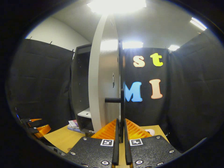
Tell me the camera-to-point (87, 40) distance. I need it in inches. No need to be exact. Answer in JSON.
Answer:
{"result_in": 103}
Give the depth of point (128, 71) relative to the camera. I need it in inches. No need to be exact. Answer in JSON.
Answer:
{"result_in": 38}
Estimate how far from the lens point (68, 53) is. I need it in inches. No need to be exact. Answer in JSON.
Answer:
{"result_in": 56}
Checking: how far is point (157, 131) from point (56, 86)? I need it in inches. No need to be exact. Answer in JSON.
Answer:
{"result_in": 68}
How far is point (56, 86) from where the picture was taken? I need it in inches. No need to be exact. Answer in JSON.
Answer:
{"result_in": 43}
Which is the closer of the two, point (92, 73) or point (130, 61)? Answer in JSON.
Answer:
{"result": "point (92, 73)"}
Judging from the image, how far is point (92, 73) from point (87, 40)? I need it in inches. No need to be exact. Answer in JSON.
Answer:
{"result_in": 138}
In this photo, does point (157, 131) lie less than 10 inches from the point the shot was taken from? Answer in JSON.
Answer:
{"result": false}
